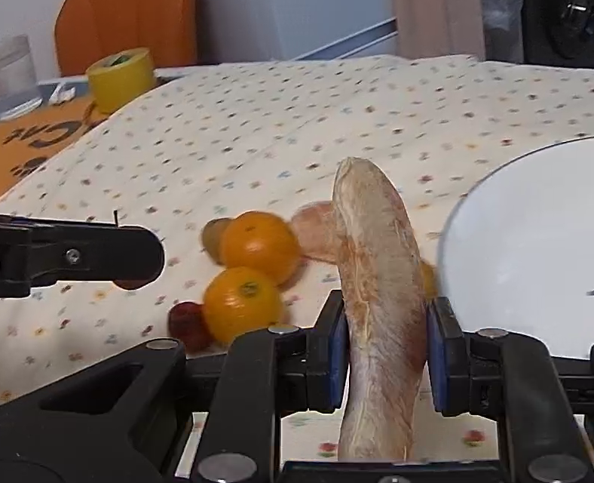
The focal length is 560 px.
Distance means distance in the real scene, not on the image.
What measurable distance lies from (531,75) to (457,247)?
0.296m

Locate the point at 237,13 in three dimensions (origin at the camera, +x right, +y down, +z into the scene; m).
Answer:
(-0.134, -0.466, 1.098)

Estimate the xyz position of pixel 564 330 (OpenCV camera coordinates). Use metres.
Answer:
(0.114, 0.041, 0.223)

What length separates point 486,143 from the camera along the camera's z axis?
37.5cm

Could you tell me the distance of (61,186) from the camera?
446mm

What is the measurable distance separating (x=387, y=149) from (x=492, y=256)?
6.44 inches

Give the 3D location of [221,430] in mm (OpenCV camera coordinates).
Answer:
(-10, 24, 70)

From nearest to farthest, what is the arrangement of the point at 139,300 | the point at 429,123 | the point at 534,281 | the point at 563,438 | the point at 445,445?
1. the point at 563,438
2. the point at 445,445
3. the point at 534,281
4. the point at 139,300
5. the point at 429,123

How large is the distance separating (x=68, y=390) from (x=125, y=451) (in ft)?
0.076

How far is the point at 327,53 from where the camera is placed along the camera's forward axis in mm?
1139

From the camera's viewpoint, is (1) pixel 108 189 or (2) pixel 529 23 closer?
(1) pixel 108 189

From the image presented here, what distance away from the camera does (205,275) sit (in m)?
0.325

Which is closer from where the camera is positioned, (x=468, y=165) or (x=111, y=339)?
(x=111, y=339)

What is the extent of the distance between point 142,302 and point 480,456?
201 millimetres

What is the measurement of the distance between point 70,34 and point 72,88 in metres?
0.685

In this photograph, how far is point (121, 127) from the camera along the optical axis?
0.508 meters

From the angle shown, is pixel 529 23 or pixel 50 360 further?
pixel 529 23

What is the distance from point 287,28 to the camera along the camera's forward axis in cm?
105.4

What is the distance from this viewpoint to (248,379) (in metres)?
0.084

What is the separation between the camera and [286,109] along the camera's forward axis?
502 millimetres

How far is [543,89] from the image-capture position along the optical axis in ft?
1.410

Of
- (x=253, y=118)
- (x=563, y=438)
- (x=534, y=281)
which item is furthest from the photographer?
(x=253, y=118)

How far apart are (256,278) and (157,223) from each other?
0.467ft
